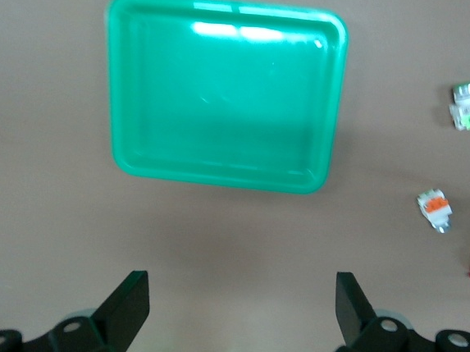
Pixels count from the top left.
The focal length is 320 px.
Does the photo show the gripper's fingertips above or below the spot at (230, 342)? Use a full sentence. In the photo, the gripper's fingertips are above the spot at (230, 342).
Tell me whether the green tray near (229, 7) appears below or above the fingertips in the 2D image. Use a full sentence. In the 2D image, the green tray near (229, 7) is above the fingertips.
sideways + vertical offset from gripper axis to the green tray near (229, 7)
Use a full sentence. Lining up the fingers on the green tray near (229, 7) means moving them 0.036 meters left and 0.240 meters up.
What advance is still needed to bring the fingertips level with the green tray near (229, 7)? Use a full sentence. Projected onto the approach axis, the distance from the fingertips to the green tray near (229, 7) comes to 0.280 meters.
